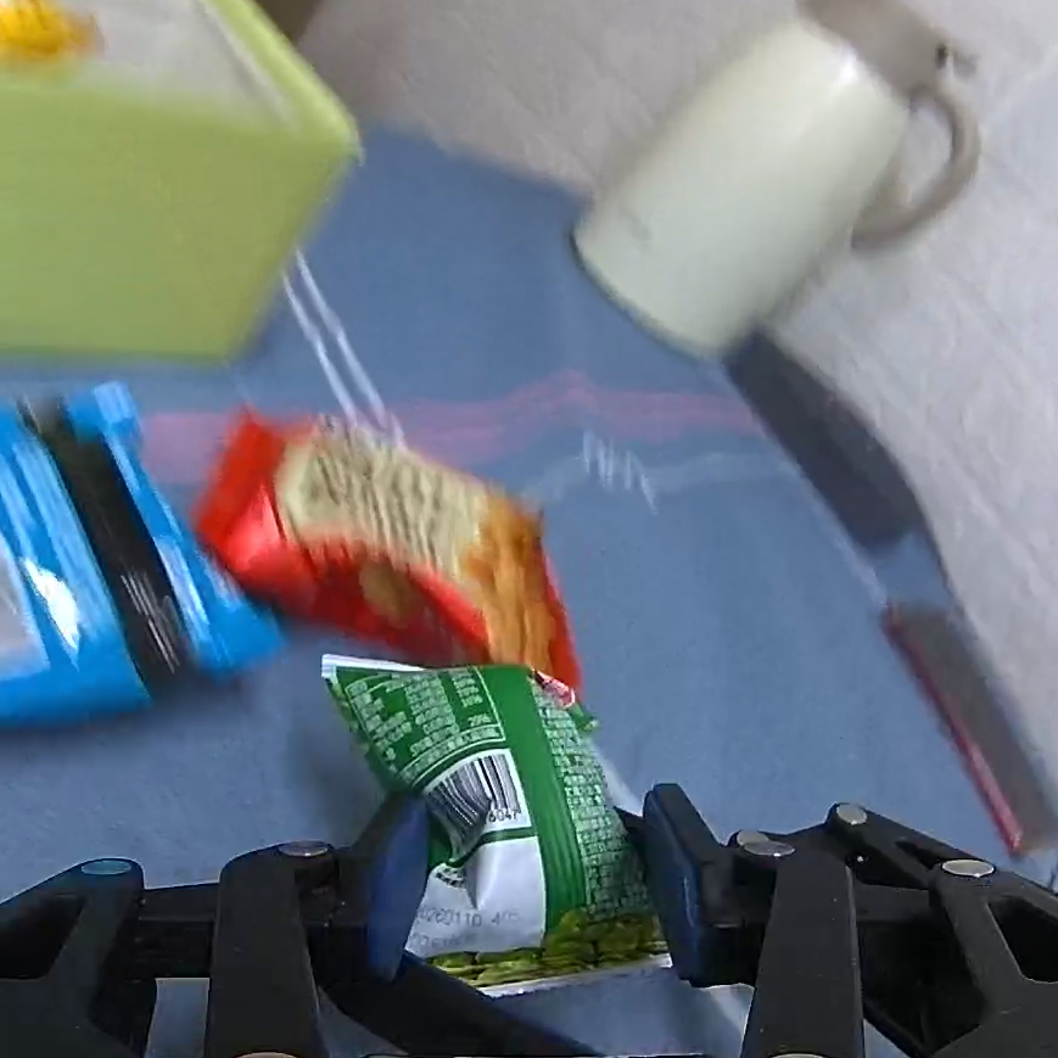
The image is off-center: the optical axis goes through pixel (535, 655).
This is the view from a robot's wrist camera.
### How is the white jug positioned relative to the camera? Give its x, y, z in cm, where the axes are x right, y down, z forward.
(13.1, -25.4, 47.2)

